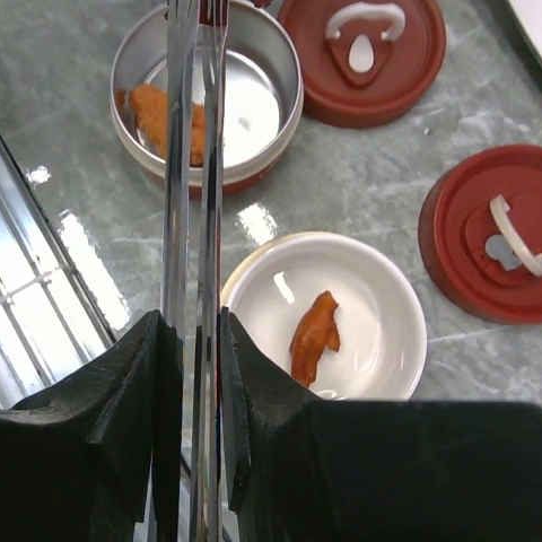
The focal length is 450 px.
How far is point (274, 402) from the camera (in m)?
0.075
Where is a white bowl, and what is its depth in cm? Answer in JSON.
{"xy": [378, 364], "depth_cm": 26.6}
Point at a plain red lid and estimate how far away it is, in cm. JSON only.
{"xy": [496, 290], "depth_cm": 27.7}
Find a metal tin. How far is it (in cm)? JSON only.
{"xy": [265, 93], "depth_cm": 29.3}
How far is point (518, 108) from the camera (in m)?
0.303
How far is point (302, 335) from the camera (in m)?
0.259
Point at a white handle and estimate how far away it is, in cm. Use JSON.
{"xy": [539, 265], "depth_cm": 25.7}
